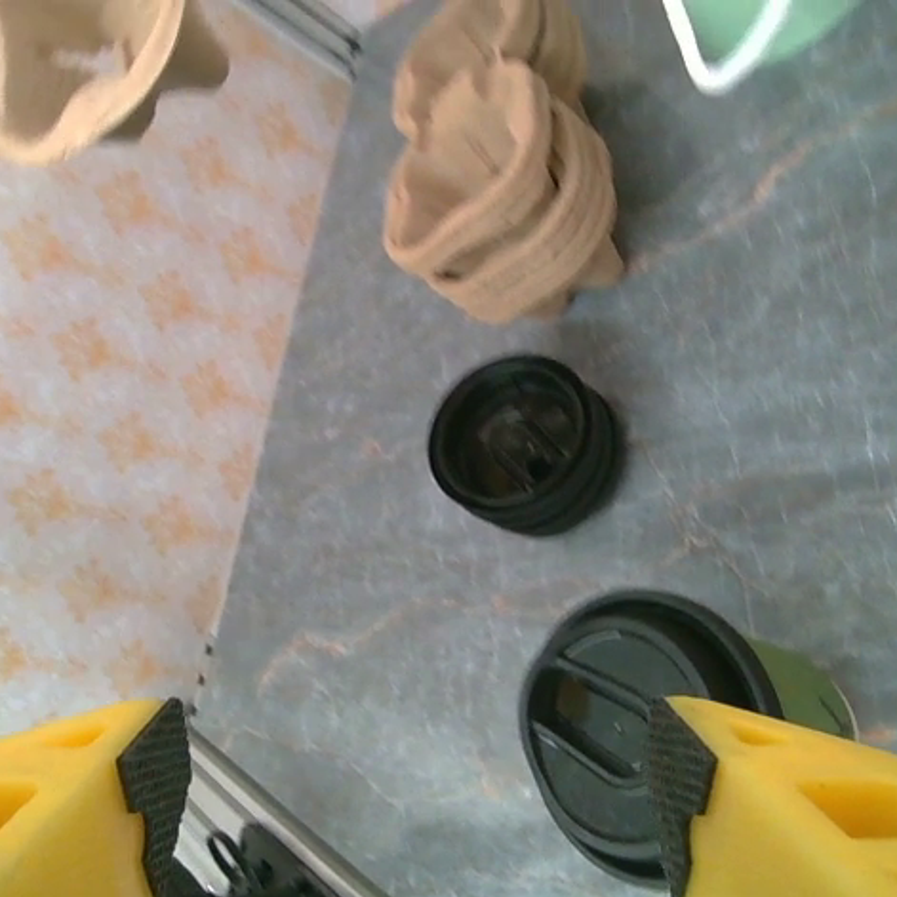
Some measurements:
gripper line-up move for the brown cup carrier located at (46,99)	Left 130 millimetres and up 70 millimetres
the brown cup carrier located at (46,99) forward separation from fingertips along the gripper's pointing direction	221 millimetres
